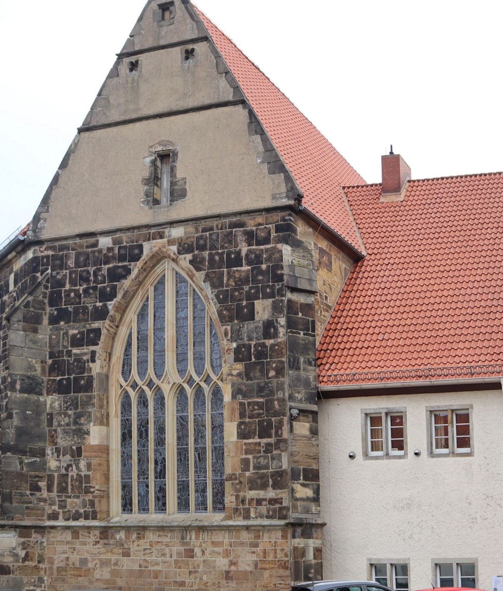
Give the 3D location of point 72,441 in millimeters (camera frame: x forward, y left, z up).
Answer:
(24442, 4032, -3272)

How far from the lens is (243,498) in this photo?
22.4 m

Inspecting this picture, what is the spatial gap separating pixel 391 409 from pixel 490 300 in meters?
3.46

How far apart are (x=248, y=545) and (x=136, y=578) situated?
2.75 meters

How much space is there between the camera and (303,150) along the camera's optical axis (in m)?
28.1

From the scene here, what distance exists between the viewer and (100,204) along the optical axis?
25470 mm

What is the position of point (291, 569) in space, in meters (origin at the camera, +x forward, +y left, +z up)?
(21.56, -0.79, -5.45)

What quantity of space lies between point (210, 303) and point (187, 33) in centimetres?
658

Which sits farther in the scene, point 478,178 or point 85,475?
point 478,178

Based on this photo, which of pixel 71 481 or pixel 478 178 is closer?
pixel 71 481

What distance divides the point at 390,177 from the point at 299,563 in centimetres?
1148

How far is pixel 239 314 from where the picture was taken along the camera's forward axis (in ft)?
76.7

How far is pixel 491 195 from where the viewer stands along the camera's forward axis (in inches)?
1091

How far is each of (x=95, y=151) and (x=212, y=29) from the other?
435cm

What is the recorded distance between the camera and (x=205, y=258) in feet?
79.1

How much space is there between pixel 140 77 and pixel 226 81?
2.33 m

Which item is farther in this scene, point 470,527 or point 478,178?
point 478,178

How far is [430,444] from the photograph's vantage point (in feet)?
73.4

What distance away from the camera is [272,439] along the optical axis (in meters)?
22.4

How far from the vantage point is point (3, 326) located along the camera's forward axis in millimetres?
26010

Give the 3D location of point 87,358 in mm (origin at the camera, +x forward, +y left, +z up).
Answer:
(24799, 3727, -1446)
